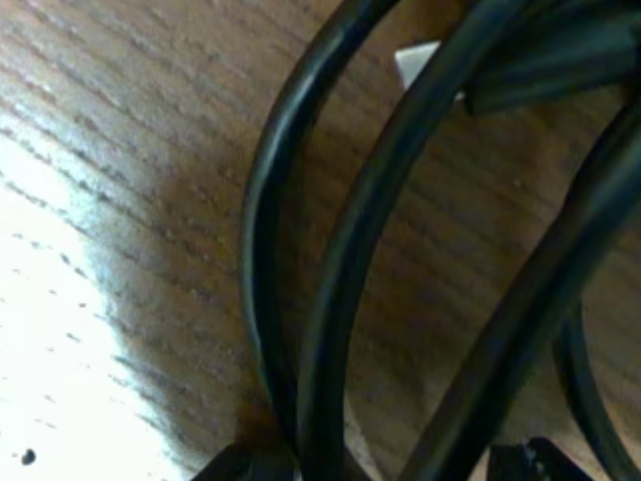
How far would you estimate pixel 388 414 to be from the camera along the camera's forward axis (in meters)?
0.095

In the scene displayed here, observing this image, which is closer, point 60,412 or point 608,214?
point 608,214

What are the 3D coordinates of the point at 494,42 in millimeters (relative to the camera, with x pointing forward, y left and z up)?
(75, -20, 23)

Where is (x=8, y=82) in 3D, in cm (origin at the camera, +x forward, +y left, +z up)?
(7.8, 3.5, 1.8)

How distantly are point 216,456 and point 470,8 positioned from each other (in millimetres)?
69

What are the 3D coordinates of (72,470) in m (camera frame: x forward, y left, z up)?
(0.094, 0.034, -0.032)

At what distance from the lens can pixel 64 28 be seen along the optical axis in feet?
0.252

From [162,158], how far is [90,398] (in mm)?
35

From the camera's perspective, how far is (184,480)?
0.096 meters

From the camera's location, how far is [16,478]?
9.3 centimetres

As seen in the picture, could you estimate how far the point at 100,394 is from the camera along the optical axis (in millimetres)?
90

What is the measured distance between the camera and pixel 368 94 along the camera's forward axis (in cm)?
8.2

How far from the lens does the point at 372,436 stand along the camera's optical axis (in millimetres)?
96

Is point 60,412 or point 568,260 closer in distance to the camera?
point 568,260

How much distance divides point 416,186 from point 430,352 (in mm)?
25

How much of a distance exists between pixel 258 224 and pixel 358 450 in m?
0.038

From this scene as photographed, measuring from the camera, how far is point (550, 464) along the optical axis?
3.15 inches

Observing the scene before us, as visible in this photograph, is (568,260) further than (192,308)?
No

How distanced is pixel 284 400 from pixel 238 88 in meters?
0.042

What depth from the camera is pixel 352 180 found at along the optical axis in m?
0.085

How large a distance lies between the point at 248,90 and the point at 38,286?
0.036 m
